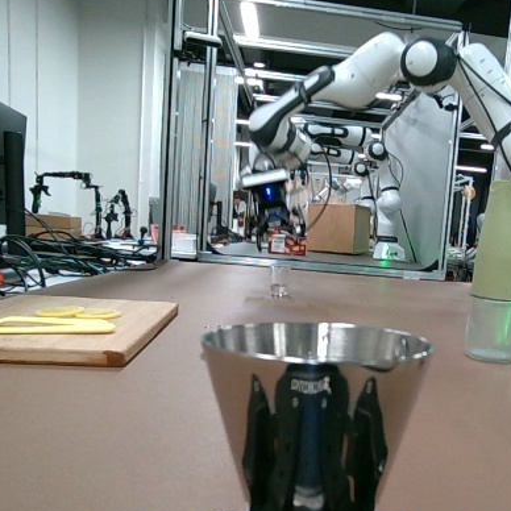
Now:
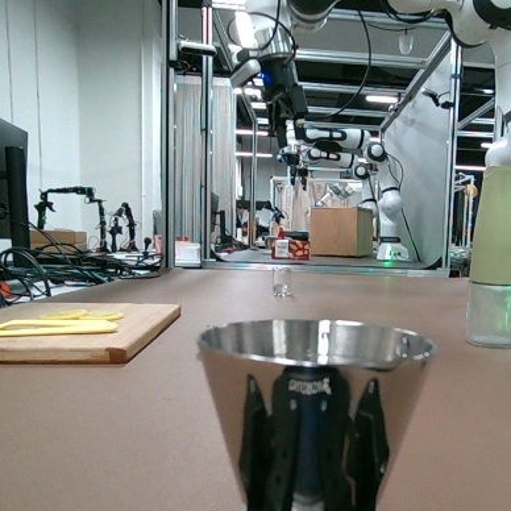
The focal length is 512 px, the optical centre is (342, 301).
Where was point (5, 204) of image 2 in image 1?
[2, 190]
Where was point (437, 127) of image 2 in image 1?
[440, 128]
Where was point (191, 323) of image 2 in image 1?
[189, 323]
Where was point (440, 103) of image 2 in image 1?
[444, 105]
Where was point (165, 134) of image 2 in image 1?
[166, 125]
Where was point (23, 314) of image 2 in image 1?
[18, 308]
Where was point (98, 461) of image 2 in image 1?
[97, 479]
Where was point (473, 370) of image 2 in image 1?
[472, 387]
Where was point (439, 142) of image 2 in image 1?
[440, 144]
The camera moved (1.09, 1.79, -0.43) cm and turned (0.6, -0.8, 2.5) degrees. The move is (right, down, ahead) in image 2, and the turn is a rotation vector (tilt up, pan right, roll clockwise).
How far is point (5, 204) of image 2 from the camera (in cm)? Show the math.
Same point in image 1: (2, 190)
Lens distortion: small
With the camera's turn undone = (2, 190) rotated by (-0.6, 0.8, -2.5) degrees = (9, 211)
Disparity in y = 211 - 204 = 7 px, too small to triangulate
Estimated depth ~ 135.2 cm
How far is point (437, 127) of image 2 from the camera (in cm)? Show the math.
Same point in image 1: (440, 128)
Lens distortion: small
With the camera's turn undone = (440, 128) rotated by (-0.6, 0.8, -2.5) degrees = (440, 129)
Disparity in x = 440 - 437 = 3 px, too small to triangulate
Estimated depth ~ 277.7 cm
